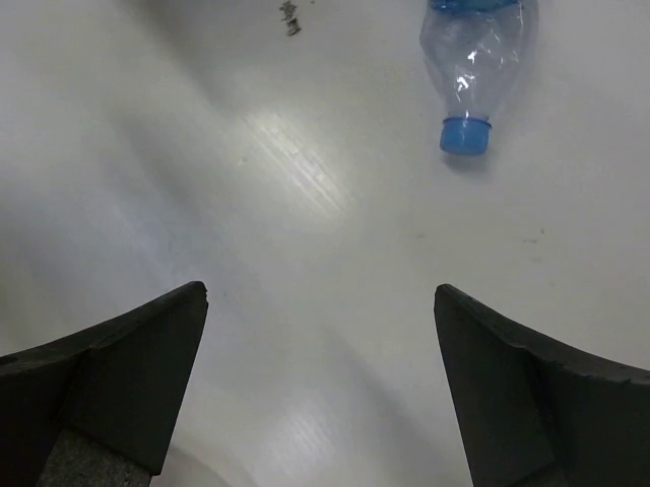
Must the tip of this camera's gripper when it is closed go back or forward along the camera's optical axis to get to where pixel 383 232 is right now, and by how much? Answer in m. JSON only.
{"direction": "forward", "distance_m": 0.161}

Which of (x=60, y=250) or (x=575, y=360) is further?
(x=60, y=250)

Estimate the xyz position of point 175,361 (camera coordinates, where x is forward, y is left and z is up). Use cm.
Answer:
(12.1, 4.8, -3.7)

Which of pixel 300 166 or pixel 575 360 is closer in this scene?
pixel 575 360

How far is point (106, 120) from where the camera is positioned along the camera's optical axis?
1.121 feet

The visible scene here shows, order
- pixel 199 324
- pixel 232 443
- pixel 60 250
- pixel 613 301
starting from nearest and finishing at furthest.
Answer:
pixel 199 324 → pixel 613 301 → pixel 232 443 → pixel 60 250

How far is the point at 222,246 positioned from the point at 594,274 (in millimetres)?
285

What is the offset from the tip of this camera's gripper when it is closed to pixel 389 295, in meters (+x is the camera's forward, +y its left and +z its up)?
(0.158, -0.048, -0.023)

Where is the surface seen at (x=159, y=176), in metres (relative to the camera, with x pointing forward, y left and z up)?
(0.334, 0.146, 0.054)

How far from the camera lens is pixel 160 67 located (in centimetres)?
33.8

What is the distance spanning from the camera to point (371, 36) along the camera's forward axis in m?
0.318

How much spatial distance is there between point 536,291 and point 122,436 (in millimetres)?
285

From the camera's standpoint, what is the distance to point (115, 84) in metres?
0.342

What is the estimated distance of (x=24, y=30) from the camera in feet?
1.164

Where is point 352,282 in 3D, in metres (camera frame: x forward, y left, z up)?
(0.311, -0.015, -0.033)

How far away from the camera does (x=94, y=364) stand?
3.19 inches

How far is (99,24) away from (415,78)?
28.1cm

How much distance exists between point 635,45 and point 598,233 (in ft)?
0.473

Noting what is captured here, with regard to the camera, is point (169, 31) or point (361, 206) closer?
point (361, 206)

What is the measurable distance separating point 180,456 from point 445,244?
273mm

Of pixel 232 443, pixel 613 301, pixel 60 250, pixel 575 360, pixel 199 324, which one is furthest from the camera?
pixel 60 250

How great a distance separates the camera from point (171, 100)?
335 mm

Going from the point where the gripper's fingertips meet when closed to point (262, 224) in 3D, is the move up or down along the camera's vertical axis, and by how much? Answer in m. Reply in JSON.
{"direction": "up", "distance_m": 0.032}

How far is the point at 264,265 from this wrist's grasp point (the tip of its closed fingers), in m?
0.178

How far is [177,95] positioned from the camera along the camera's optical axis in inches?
13.19

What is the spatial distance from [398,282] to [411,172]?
0.085 metres

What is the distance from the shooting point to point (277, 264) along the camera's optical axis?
319 millimetres
